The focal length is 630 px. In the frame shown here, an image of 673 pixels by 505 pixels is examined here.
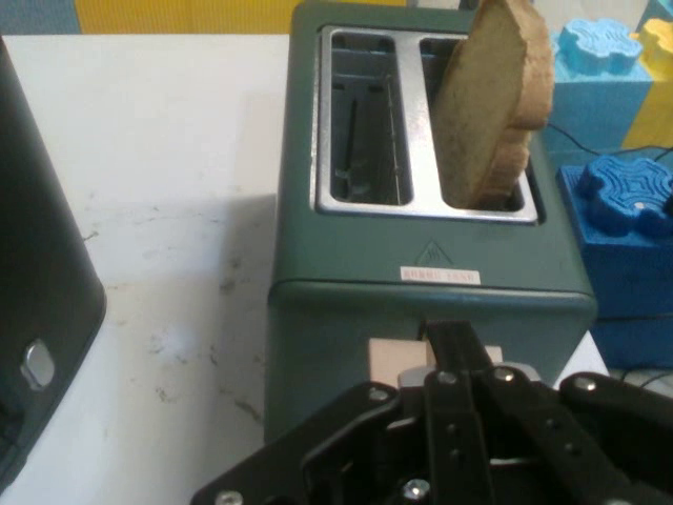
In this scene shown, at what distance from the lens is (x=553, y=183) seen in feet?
0.93

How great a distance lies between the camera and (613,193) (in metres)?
0.82

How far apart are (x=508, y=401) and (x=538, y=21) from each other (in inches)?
7.92

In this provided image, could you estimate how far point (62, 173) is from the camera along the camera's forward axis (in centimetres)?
48.1

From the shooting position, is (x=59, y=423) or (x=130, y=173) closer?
(x=59, y=423)

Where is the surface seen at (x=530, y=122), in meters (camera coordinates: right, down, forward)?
(0.079, -0.053, 0.261)

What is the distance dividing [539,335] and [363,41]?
19.1cm

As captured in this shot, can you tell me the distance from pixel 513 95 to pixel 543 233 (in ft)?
0.19

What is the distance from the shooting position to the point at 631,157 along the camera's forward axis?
46.03 inches

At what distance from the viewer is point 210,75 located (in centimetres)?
57.6

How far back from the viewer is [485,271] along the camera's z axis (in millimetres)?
244

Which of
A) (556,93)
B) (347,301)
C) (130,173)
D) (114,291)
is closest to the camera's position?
(347,301)

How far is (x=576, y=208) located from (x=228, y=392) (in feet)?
2.09

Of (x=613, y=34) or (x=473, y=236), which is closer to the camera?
(x=473, y=236)

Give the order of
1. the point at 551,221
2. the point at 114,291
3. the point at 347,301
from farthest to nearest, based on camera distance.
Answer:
the point at 114,291 > the point at 551,221 > the point at 347,301

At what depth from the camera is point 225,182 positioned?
0.49 meters

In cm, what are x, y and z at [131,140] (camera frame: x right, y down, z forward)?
(-16.4, -8.9, 51.2)

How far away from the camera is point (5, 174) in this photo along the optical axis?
11.05 inches

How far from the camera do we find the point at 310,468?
0.376 ft

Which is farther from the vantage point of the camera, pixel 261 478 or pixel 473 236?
pixel 473 236

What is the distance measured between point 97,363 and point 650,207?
699mm

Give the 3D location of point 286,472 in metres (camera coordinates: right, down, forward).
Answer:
(-0.009, 0.038, 0.110)

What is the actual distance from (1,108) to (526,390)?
9.65 inches
